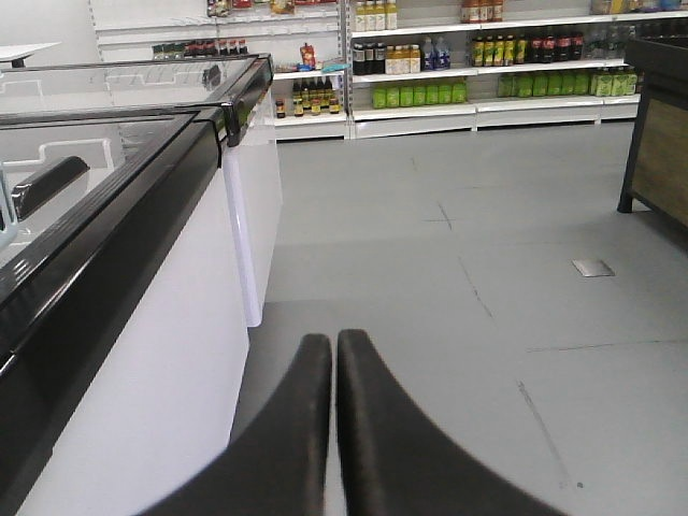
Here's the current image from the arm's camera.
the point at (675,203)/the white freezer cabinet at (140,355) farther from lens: The point at (675,203).
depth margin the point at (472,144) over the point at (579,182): 0.75 metres.
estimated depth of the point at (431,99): 3.94 metres.
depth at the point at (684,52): 1.82 metres.
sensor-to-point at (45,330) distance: 0.35 metres.
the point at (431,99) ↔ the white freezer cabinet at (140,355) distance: 3.70 metres.
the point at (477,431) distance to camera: 1.31 metres.
